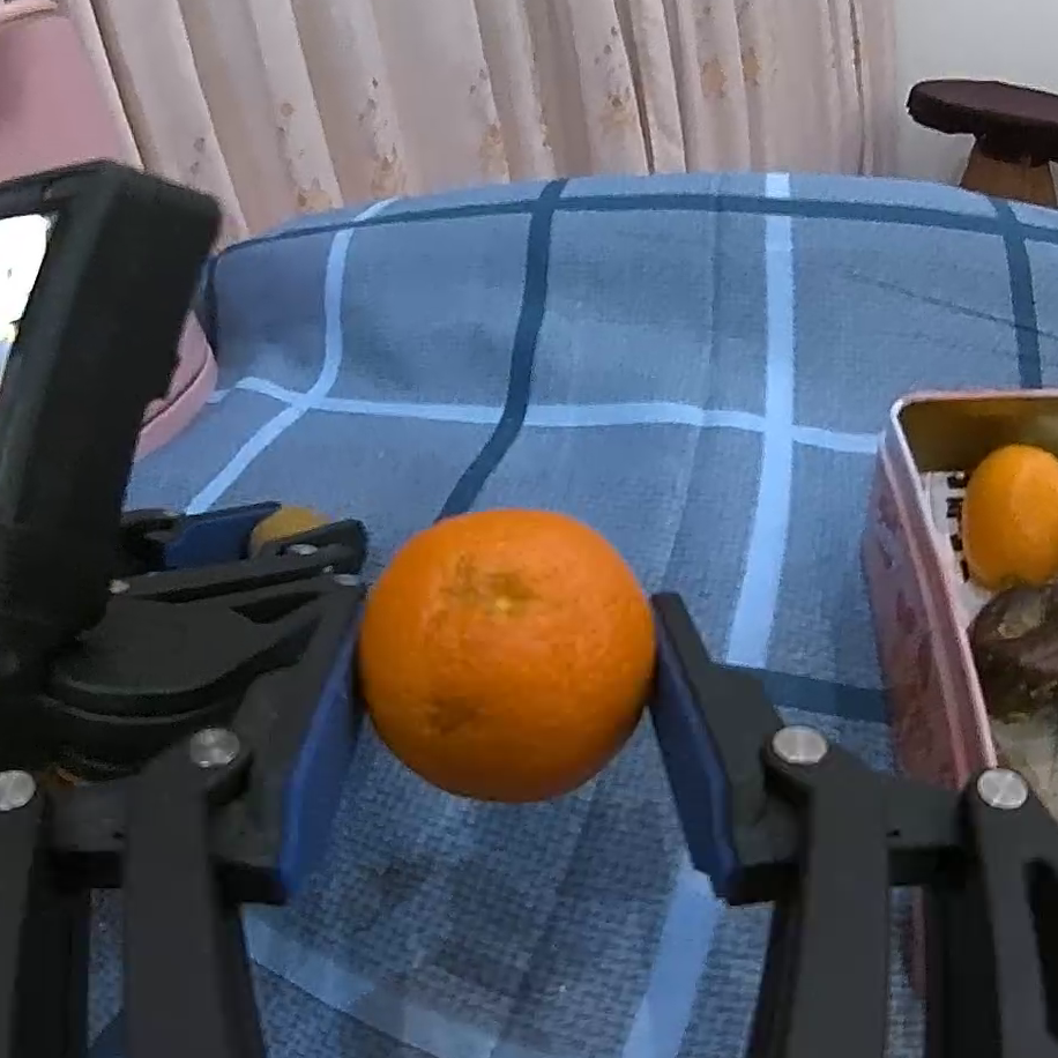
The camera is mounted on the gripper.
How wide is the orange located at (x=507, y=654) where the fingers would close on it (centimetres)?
Around 4.3 cm across.
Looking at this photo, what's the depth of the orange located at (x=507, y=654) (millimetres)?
Approximately 89 mm.
